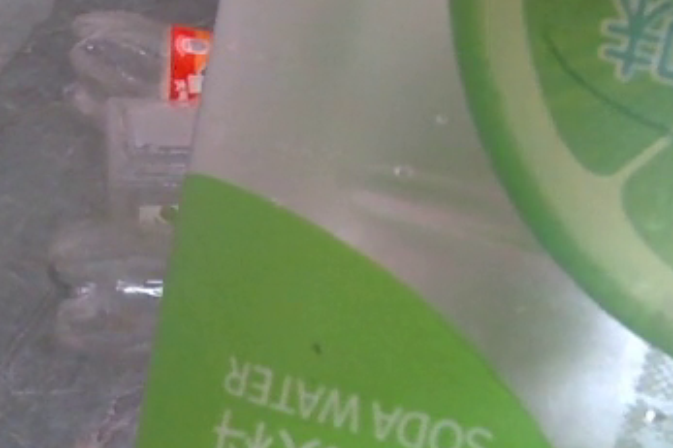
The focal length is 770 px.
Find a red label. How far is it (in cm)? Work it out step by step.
Location: (191, 43)
Opposite edges: (186, 104), (192, 27)
Span in the image = √((192 − 186)² + (104 − 27)²) = 77 px
True span ≈ 4.0 cm
Distance from the camera = focal length × true span / span in the image = 770 × 4.0 / 77 = 40.0 cm
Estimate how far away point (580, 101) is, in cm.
4.6
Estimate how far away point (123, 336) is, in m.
0.346
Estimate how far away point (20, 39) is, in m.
0.399
